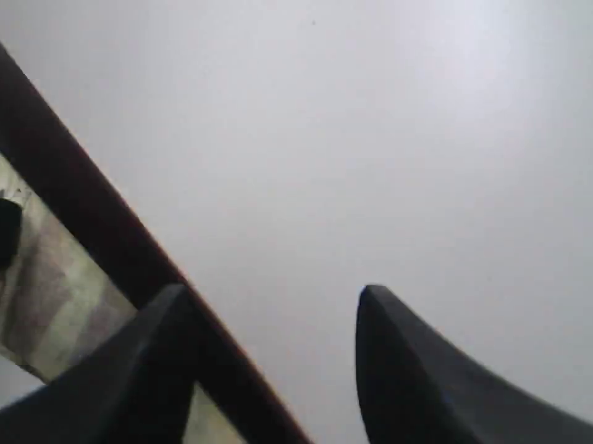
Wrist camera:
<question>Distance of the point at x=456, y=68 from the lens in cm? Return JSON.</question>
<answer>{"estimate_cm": 25.9}</answer>
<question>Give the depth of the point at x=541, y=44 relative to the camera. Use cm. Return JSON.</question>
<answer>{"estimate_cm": 24.1}</answer>
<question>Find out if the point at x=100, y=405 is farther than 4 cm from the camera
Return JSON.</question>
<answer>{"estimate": true}</answer>
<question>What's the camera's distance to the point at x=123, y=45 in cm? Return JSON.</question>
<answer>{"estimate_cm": 39.5}</answer>
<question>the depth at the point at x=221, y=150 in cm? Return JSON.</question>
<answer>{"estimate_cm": 34.0}</answer>
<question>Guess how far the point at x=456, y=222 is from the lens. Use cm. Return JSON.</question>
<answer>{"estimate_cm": 26.1}</answer>
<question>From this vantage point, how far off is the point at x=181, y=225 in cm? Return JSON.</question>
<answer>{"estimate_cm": 35.7}</answer>
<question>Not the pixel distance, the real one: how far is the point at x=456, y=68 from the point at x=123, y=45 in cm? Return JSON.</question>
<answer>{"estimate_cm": 24.8}</answer>
